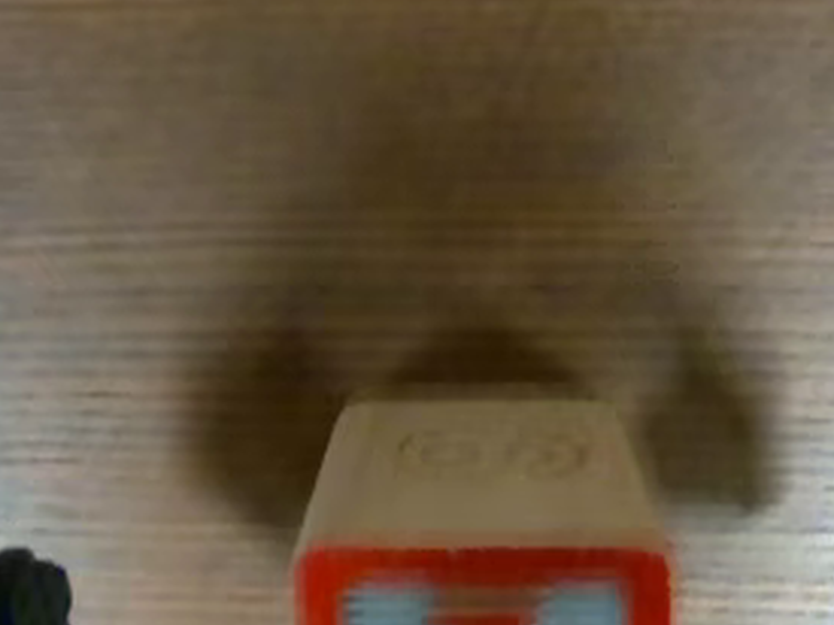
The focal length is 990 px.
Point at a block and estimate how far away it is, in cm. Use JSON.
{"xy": [486, 553], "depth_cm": 7.8}
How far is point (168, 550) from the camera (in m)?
0.113
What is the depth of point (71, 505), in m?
0.112
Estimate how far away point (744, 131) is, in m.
0.099
